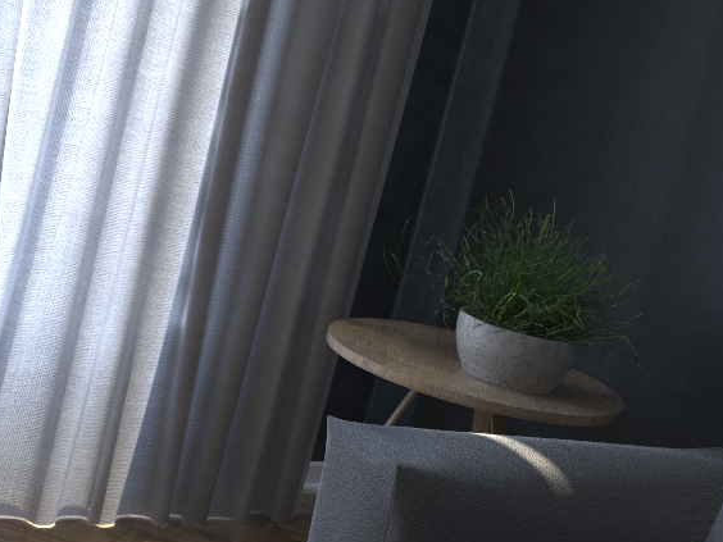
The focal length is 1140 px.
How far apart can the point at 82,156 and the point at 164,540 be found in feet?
2.83

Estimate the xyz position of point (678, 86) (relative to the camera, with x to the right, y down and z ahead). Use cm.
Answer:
(68, -39, 236)

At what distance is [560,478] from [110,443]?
1.20 metres

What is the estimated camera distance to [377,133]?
8.83 ft

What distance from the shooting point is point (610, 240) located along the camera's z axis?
8.12 feet

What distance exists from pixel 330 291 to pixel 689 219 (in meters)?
0.88

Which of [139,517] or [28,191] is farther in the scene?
[139,517]

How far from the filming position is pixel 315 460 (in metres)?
3.11

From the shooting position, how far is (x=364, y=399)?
3.14m

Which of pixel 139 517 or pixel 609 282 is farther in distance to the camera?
pixel 139 517

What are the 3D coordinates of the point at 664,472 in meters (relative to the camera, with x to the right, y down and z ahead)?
(0.49, 0.33, 1.83)

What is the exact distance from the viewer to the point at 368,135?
8.79 ft

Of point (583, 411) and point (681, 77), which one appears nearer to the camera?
point (583, 411)

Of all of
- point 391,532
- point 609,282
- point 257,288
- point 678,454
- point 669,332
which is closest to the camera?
point 391,532

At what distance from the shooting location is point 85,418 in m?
2.54

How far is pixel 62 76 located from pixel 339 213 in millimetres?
741

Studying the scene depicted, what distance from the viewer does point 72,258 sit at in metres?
2.44

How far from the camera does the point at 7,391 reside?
94.2 inches

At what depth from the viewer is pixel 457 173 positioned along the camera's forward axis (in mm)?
2966

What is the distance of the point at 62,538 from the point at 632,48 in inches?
64.0

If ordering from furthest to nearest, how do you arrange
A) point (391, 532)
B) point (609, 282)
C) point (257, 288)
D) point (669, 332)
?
1. point (257, 288)
2. point (609, 282)
3. point (669, 332)
4. point (391, 532)

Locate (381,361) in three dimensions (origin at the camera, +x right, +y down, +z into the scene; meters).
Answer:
(0.04, 0.16, 2.02)

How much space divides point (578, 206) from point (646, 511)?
0.97 m
